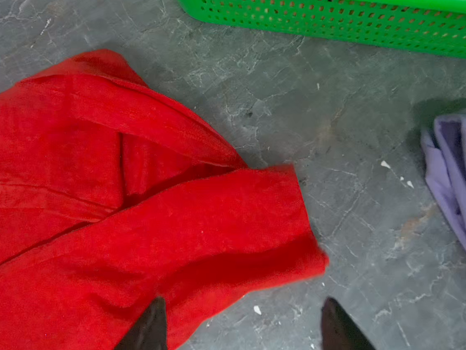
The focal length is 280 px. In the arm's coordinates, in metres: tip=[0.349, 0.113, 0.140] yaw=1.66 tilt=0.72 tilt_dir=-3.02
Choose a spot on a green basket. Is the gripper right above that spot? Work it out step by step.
Green basket: pixel (282, 4)
Spot straight below the gripper: (248, 266)
Error right in the image ≈ 0.028 m
Error up in the image ≈ 0.176 m
Image right, in the arm's axes = (cos(yaw), sin(yaw)) = (cos(1.66), sin(1.66)) = (-0.089, 0.996)
Image up, in the arm's axes = (-sin(yaw), cos(yaw)) = (-0.996, -0.089)
Move = error right × image right + error up × image up = 0.028 × (-0.089, 0.996) + 0.176 × (-0.996, -0.089) = (-0.178, 0.012) m
Goal = tip + move = (0.349, 0.113) + (-0.178, 0.012) = (0.171, 0.125) m
Length of the move = √((-0.178)² + 0.012²) = 0.178 m
Lined up (within 0.02 m)? 0.178 ≥ 0.02, so no
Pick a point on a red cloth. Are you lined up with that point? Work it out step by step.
Red cloth: pixel (95, 204)
Spot straight below the gripper: (248, 266)
Error right in the image ≈ -0.121 m
Error up in the image ≈ 0.043 m
Image right, in the arm's axes = (cos(yaw), sin(yaw)) = (cos(1.66), sin(1.66)) = (-0.089, 0.996)
Image up, in the arm's axes = (-sin(yaw), cos(yaw)) = (-0.996, -0.089)
Move = error right × image right + error up × image up = -0.121 × (-0.089, 0.996) + 0.043 × (-0.996, -0.089) = (-0.032, -0.124) m
Goal = tip + move = (0.349, 0.113) + (-0.032, -0.124) = (0.317, -0.011) m
Length of the move = √((-0.032)² + (-0.124)²) = 0.128 m
Lined up (within 0.02 m)? 0.128 ≥ 0.02, so no
